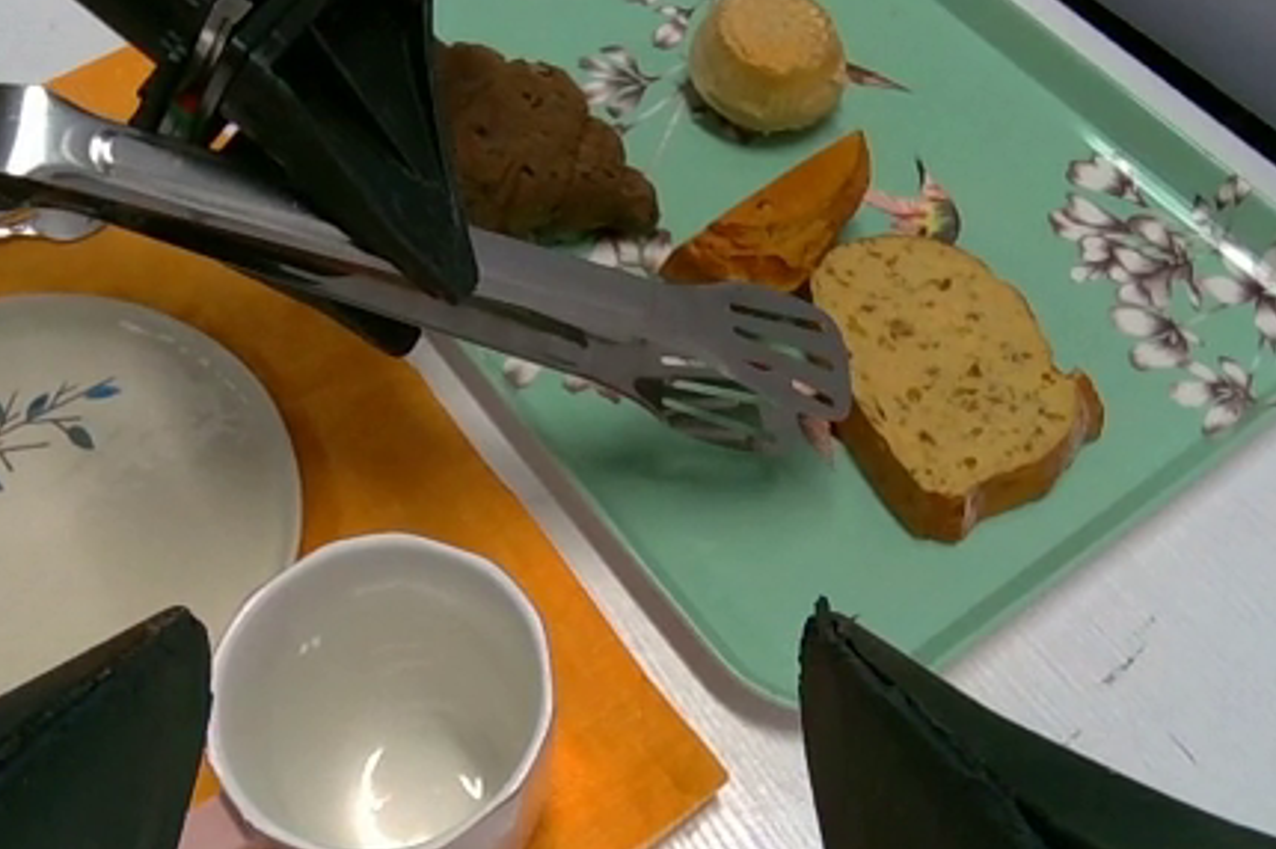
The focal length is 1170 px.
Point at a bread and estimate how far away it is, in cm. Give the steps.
Position in the image: (962, 425)
Edge pixels: (835, 250), (1034, 501)
Apparent size = √((1034 - 835)² + (501 - 250)²) = 320 px
True size ≈ 12.0 cm
Distance from the camera = focal length · true size / apparent size = 1170 · 12.0 / 320 = 43.9 cm
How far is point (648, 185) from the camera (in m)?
0.47
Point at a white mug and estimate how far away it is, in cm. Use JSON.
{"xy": [384, 678], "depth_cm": 34.6}
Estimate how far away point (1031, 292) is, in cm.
47.1
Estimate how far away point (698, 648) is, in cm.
40.1
